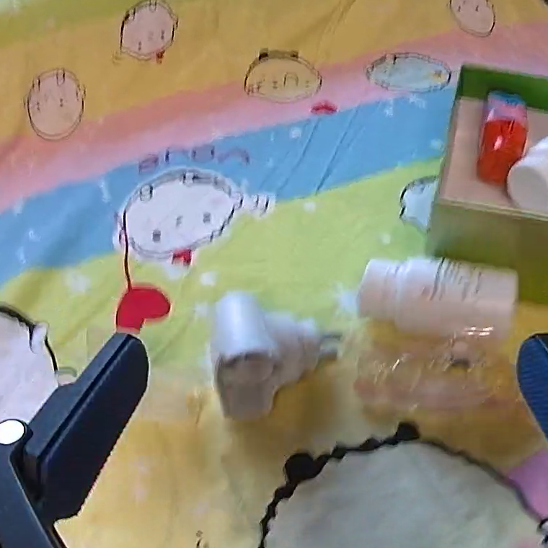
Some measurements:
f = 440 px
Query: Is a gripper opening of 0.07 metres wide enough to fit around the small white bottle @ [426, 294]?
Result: yes
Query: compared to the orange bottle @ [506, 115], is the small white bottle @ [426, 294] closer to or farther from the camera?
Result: closer
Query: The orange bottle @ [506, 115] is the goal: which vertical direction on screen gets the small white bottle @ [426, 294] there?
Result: up
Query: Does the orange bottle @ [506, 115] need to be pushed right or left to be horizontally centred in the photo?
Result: left
